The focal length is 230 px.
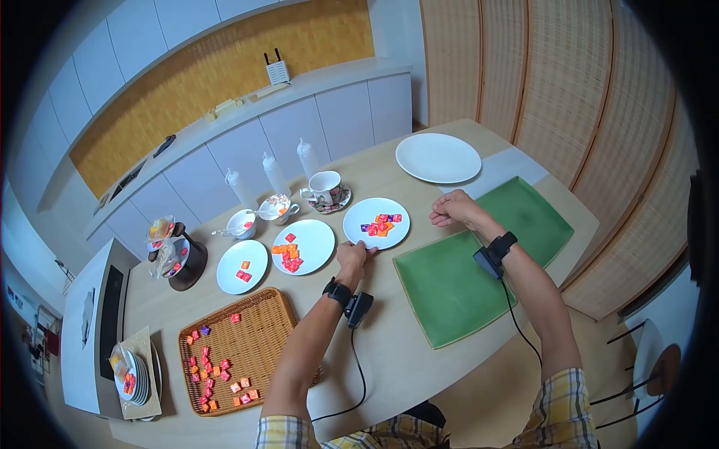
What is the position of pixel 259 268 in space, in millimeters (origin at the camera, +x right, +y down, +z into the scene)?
(-254, 106, 577)

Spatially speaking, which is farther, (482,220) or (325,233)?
(325,233)

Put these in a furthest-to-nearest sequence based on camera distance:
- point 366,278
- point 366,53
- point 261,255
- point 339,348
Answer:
point 366,53
point 261,255
point 366,278
point 339,348

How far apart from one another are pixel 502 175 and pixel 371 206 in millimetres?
456

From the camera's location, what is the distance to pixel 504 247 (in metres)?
0.332

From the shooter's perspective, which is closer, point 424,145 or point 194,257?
point 194,257

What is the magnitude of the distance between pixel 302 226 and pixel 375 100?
62.02 inches

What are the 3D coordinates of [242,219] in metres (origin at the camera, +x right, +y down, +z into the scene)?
(-0.358, -0.030, 0.679)

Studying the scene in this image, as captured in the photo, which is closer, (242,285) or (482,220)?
(482,220)

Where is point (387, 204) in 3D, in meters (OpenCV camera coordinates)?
(0.093, -0.067, 0.638)

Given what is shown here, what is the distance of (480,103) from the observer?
1374 millimetres

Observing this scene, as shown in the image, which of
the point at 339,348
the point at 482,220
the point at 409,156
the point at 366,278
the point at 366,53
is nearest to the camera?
the point at 482,220

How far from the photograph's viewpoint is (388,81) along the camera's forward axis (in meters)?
1.679

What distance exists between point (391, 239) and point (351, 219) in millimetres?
124

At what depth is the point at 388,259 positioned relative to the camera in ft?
1.771

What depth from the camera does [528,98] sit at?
87.1cm

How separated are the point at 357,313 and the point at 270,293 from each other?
244 mm

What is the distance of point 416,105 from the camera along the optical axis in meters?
1.956

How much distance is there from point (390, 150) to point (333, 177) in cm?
26.8

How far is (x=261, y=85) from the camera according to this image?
1831 mm

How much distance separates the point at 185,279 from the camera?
589mm

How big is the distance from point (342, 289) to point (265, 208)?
0.406 meters

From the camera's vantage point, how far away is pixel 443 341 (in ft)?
1.283
